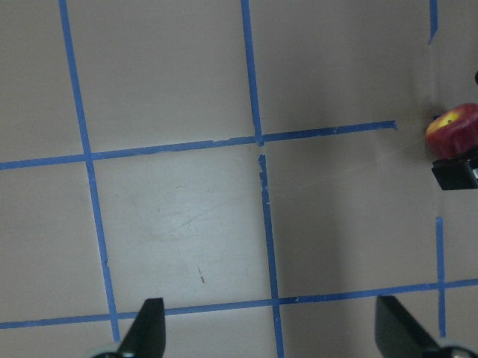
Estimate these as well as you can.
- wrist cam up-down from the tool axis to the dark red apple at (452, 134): 83 millimetres up
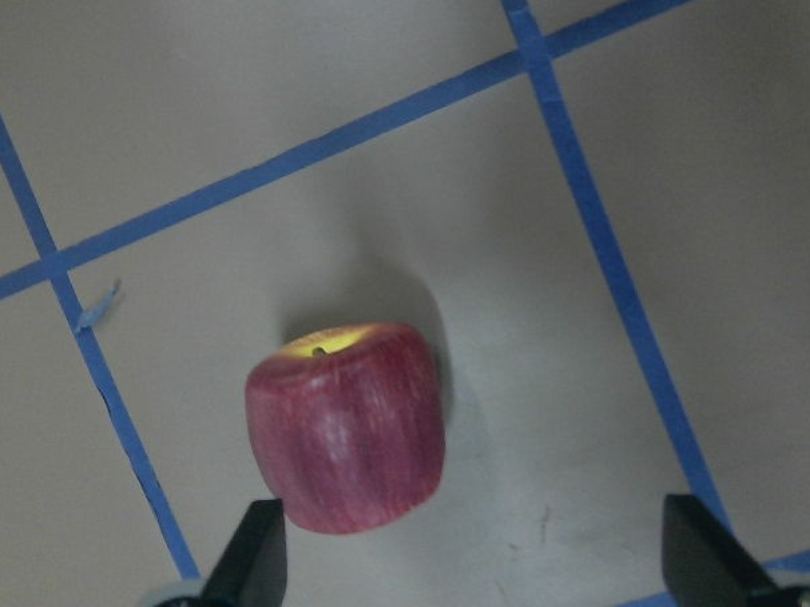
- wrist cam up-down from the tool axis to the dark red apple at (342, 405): 11 millimetres up
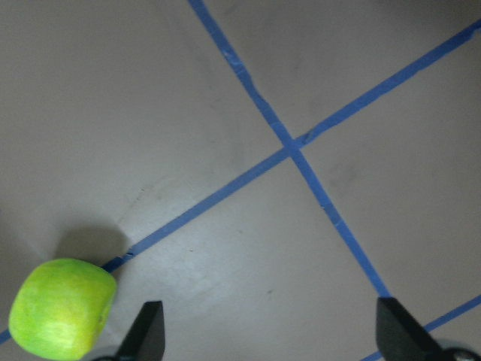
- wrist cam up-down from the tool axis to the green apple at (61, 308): 56 millimetres down
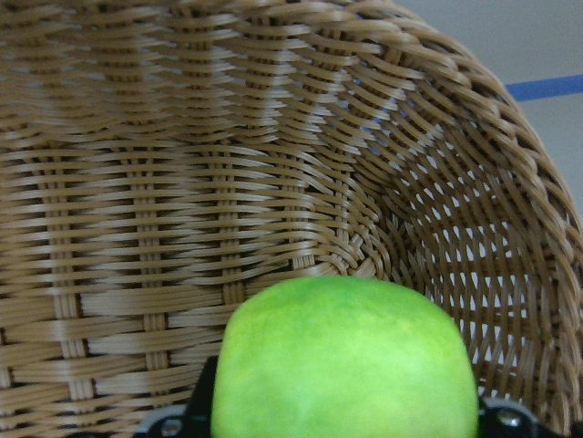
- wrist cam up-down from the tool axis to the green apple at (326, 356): 28 millimetres up
